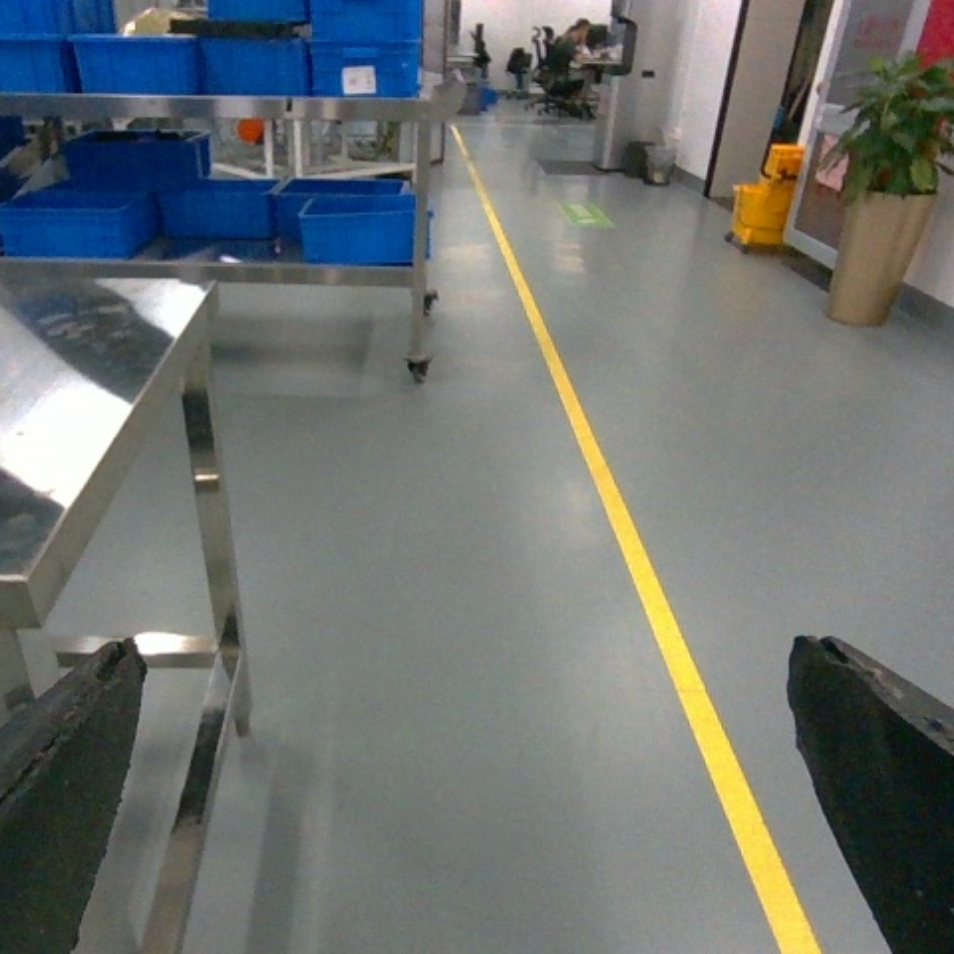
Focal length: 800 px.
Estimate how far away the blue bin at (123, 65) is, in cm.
237.3
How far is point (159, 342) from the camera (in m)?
0.818
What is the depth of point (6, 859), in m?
0.069
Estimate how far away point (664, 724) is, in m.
1.410
